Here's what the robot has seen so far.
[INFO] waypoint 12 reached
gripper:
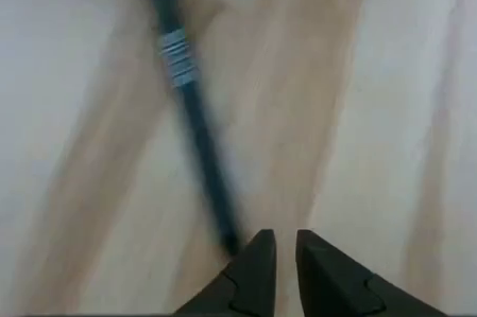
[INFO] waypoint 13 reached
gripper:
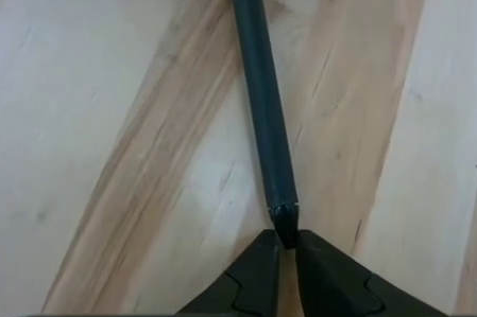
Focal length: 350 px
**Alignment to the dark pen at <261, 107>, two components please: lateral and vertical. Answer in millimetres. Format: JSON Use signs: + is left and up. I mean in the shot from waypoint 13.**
{"left_mm": 8, "up_mm": 43}

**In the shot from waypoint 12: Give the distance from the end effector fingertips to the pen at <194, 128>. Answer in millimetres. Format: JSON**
{"estimate_mm": 51}

